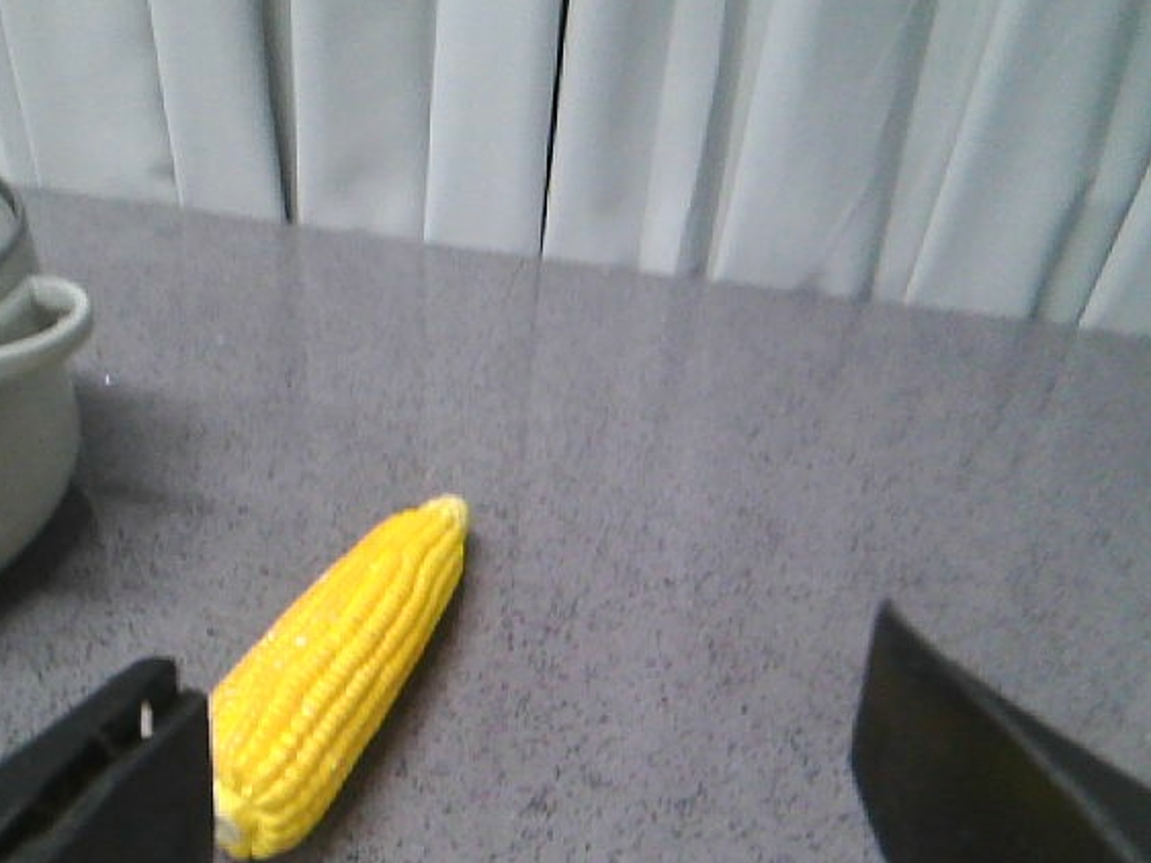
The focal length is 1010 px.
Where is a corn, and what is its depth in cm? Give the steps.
Pixel: (297, 710)
Endpoints: (270, 630), (390, 704)
Size in pixels = sqrt((390 - 270)^2 + (704 - 630)^2) = 141 px
Physical size: about 4.8 cm
Distance = focal length * physical size / size in pixels = 1010 * 4.8 / 141 = 34.4 cm
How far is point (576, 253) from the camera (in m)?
0.756
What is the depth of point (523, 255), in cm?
76.0
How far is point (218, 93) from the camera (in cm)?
73.5
